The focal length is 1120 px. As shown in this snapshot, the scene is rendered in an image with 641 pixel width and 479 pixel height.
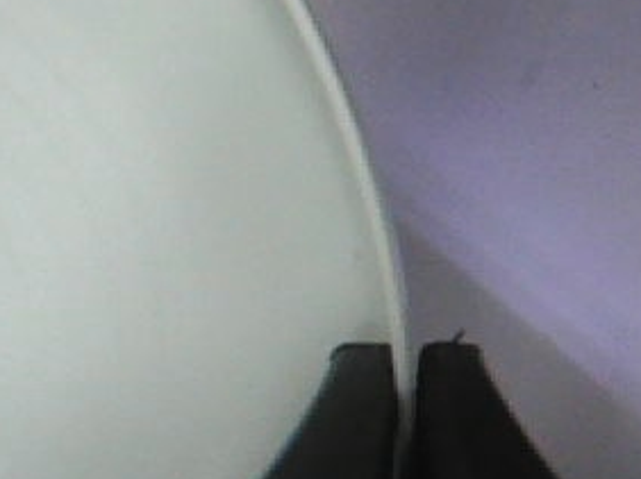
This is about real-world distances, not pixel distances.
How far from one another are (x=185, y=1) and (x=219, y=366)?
0.047 m

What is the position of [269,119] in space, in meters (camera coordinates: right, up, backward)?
(-0.006, 0.015, -0.140)

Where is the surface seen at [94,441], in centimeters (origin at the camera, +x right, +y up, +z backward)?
(-3.0, -2.7, -15.5)

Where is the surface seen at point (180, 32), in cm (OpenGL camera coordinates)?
(-1.8, 2.6, -14.1)

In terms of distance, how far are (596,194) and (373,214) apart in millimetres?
974

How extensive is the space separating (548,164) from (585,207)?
5.6 centimetres

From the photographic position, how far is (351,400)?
0.103m

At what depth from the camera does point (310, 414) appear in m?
0.101

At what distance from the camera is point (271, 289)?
5.69 inches

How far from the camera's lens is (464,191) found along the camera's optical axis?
3.466 ft

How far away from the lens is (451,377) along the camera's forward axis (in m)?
0.110

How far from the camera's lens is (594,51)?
1097mm

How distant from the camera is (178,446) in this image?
15.1cm

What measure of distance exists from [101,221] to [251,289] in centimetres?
2.2

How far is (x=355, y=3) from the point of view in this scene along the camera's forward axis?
118.1 cm

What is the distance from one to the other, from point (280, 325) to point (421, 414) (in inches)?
1.59

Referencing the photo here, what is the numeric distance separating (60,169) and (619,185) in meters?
0.985

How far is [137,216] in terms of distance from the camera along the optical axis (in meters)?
0.149
